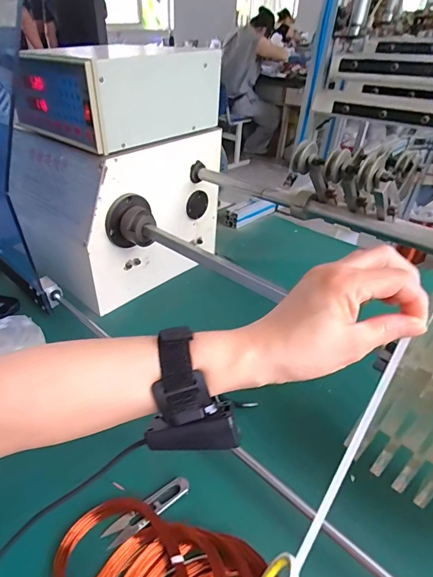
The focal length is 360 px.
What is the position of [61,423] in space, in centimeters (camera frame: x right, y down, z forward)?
(-10.3, 9.0, 22.1)

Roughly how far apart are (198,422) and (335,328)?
0.384ft

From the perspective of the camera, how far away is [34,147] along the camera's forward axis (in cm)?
64.0

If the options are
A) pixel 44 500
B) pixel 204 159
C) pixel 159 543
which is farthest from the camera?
pixel 204 159

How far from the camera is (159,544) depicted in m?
0.34

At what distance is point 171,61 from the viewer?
55.8 centimetres

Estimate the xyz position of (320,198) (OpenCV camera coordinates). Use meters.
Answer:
(0.140, -0.122, 0.537)

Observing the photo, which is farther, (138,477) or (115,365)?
(138,477)

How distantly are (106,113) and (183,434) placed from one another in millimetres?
529

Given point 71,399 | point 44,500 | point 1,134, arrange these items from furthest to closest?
1. point 1,134
2. point 44,500
3. point 71,399

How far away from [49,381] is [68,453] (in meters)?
0.24

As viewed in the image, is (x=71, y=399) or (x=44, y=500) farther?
(x=44, y=500)

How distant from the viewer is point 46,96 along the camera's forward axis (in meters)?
0.56

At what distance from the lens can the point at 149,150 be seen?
0.57m

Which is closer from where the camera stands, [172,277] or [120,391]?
[120,391]

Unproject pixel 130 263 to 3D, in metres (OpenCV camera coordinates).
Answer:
(-0.154, -0.041, 0.628)

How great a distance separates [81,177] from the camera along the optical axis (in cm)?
56.0

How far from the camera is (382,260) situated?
0.26 m

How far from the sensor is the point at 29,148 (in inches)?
25.65

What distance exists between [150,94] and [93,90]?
146 mm

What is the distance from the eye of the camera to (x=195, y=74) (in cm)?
60.3

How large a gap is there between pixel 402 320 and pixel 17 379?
25.1 cm

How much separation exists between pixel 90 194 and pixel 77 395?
398mm
